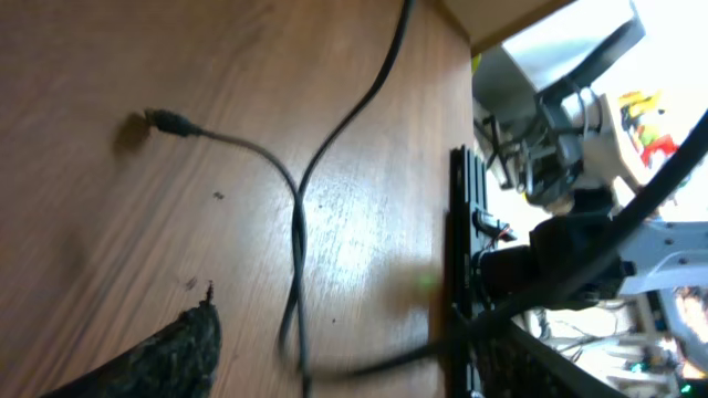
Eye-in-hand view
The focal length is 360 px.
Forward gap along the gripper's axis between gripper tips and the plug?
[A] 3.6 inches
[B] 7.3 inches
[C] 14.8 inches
B
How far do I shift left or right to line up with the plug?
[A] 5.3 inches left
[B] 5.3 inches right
A
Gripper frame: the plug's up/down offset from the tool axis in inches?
0.4 inches up.
